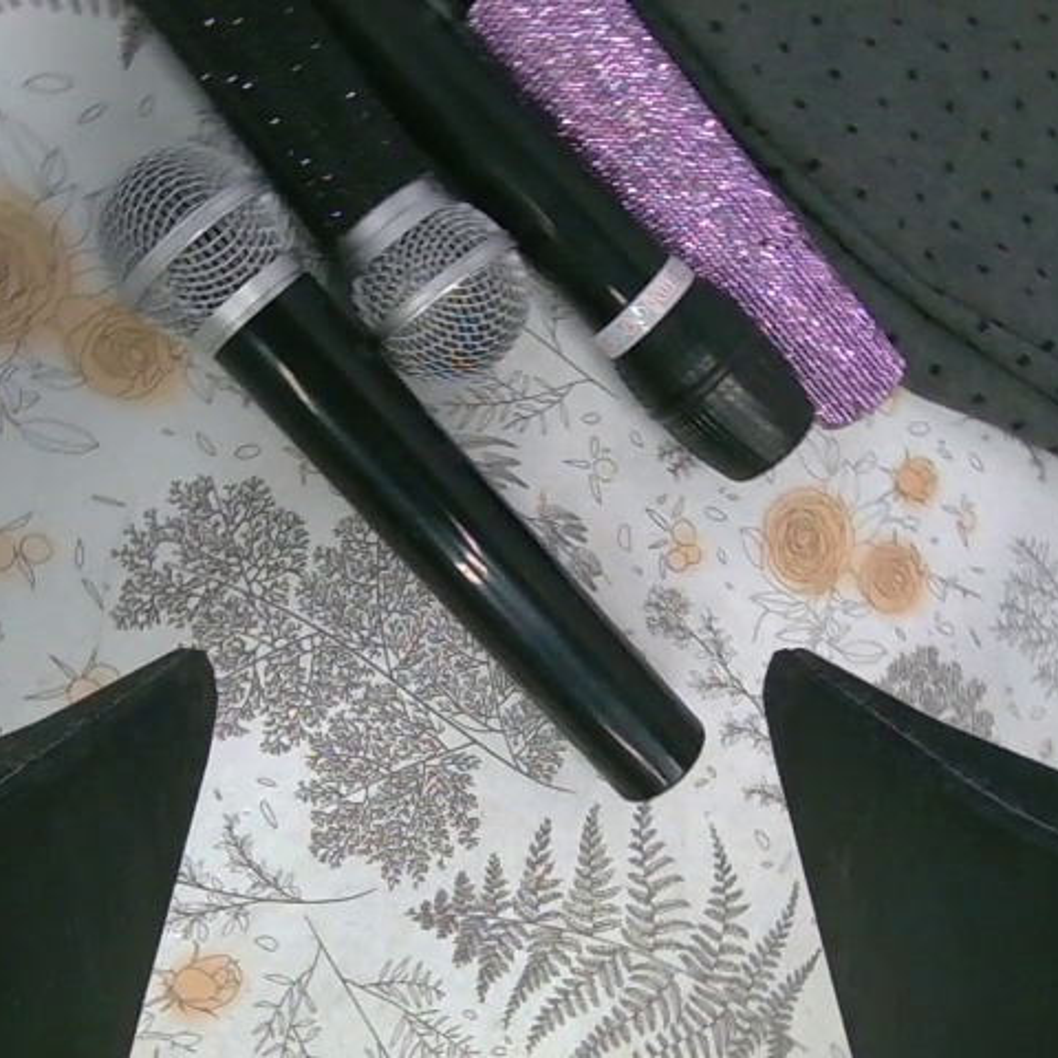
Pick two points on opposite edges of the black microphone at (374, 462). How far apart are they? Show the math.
Physical size ≈ 22.6 cm
Endpoints: (136, 167), (645, 797)
Apparent size = √((645 - 136)² + (797 - 167)²) = 810 px
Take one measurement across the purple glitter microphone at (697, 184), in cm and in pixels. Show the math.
Physical size ≈ 3.7 cm
Endpoints: (648, 228), (740, 148)
Apparent size = √((740 - 648)² + (228 - 148)²) = 122 px
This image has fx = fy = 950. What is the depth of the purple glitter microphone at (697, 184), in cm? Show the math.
Depth = focal length · physical size / apparent size = 950 · 3.7 / 122 = 28.8 cm
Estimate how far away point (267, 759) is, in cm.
28.5
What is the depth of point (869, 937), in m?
0.109
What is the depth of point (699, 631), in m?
0.333
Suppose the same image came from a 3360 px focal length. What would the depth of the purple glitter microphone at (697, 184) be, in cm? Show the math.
Depth = focal length · physical size / apparent size = 3360 · 3.7 / 122 = 101.9 cm
